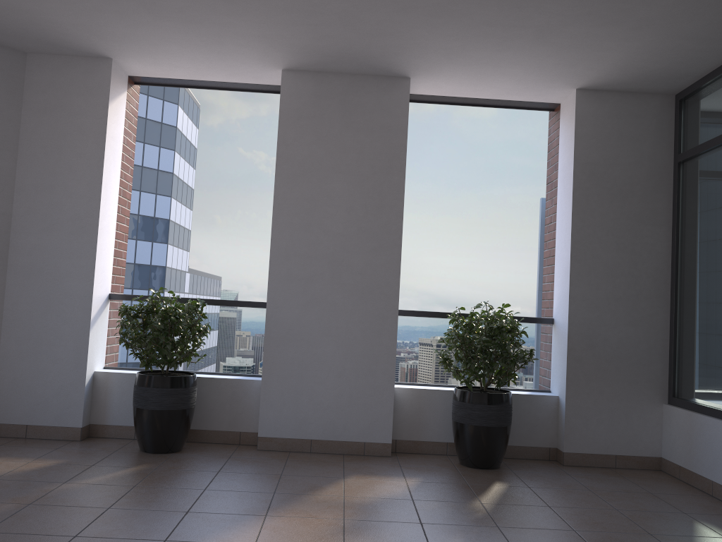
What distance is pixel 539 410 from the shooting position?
16.0ft

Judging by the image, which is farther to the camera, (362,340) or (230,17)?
(362,340)

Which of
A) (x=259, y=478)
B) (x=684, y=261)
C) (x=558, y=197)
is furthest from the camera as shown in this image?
(x=558, y=197)

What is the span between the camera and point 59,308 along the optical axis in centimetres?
468

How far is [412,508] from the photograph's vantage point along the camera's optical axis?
3.47 metres

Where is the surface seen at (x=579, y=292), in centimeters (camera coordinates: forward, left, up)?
(479, -167, -16)

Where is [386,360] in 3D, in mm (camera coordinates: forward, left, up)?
(4721, -194, -679)

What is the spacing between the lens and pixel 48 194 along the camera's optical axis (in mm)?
4730

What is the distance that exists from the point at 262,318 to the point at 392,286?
1110mm

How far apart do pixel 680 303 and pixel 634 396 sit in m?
0.79

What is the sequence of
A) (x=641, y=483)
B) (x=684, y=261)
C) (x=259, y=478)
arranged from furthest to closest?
(x=684, y=261) > (x=641, y=483) > (x=259, y=478)

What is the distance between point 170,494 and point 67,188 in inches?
99.7

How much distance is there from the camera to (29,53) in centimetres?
479

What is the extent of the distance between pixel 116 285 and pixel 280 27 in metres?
2.51

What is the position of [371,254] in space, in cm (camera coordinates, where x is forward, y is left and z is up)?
(477, -8, 13)

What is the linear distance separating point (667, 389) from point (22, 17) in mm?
5308

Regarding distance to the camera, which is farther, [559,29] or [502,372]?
[502,372]

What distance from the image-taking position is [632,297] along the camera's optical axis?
480 cm

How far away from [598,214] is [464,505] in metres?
2.51

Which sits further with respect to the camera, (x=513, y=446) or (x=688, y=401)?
(x=513, y=446)

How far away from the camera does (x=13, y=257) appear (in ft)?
15.4

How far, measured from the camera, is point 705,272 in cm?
441

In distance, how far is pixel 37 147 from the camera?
4749 mm
